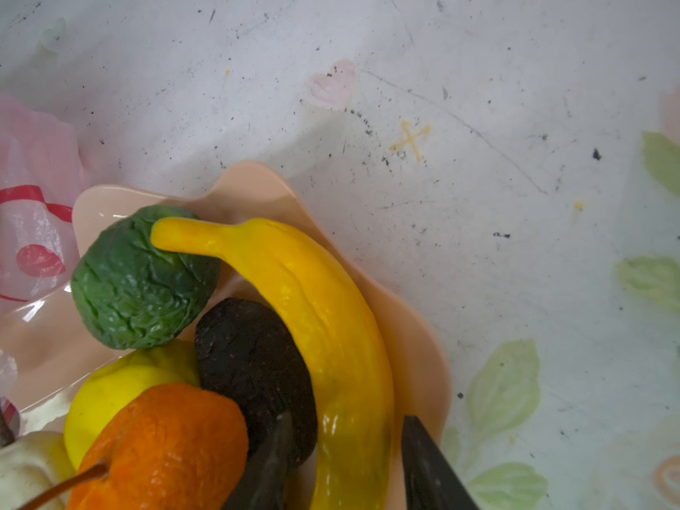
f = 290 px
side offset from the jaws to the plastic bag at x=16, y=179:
179 mm to the left
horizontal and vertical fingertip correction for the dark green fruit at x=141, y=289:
80 mm to the left, 30 mm up
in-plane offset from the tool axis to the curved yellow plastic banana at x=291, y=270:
17 mm to the left, 45 mm up
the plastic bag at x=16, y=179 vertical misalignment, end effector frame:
59 mm up
